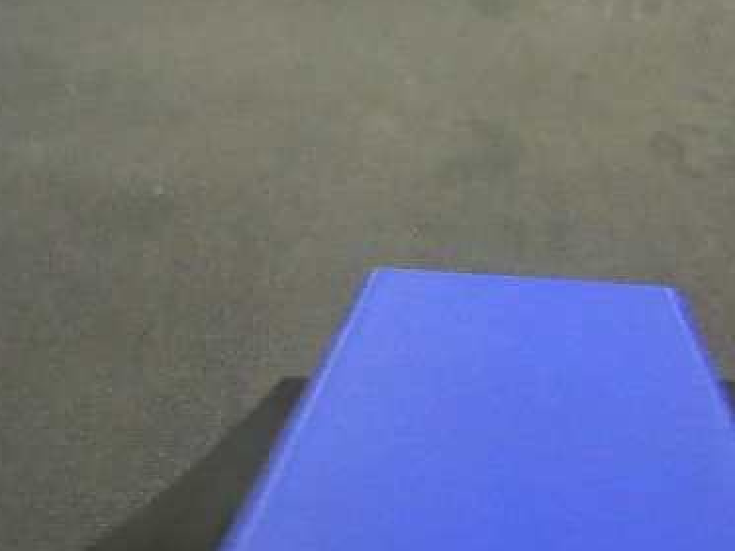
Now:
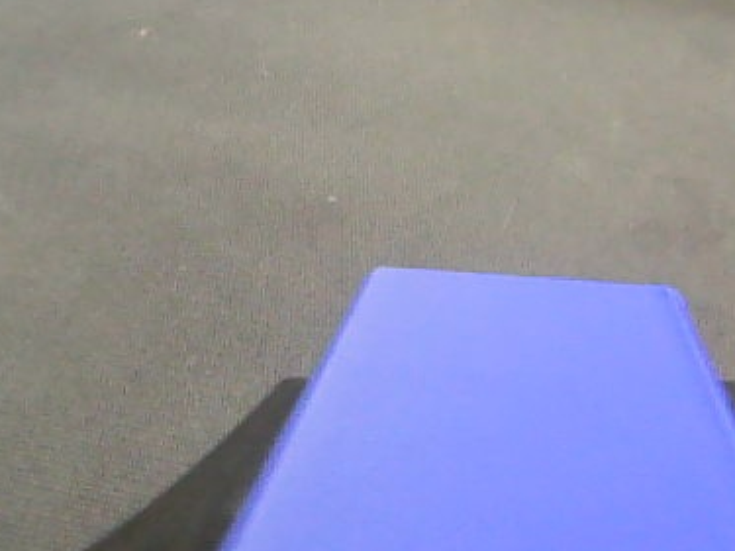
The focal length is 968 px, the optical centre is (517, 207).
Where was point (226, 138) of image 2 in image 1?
[46, 154]
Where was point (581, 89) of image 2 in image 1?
[376, 58]
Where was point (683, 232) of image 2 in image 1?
[482, 164]
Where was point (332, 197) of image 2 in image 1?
[158, 189]
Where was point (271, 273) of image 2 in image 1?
[112, 264]
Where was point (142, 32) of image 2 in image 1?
out of view
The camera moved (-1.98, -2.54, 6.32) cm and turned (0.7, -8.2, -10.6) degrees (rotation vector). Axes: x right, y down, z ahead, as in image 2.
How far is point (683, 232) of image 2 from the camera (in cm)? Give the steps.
In image 1: (482, 164)
Lens distortion: small
Corrected for the turn = (482, 164) rotated by (-0.7, 8.2, 10.6) degrees = (628, 183)
Parallax in x = 628 - 683 = -55 px
Pixels from centre = 628 - 517 = 111 px
Depth = (focal length * move right - pixels from centre * move ahead) / parallax = (968 * (-1.98) - 111 * 6.32) / (-55) = (-1916.64 - 701.52) / (-55) = -2618.16 / (-55) = 47.6 cm
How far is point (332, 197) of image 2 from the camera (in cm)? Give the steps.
In image 1: (158, 189)
Lens distortion: small
Corrected for the turn = (158, 189) rotated by (-0.7, 8.2, 10.6) degrees = (316, 151)
Parallax in y = 151 - 197 = -46 px
Pixels from centre = 151 - 207 = -56 px
Depth = (focal length * move down - pixels from centre * move ahead) / parallax = (968 * (-2.54) - (-56) * 6.32) / (-46) = (-2458.72 - (-353.92)) / (-46) = -2104.8 / (-46) = 45.8 cm
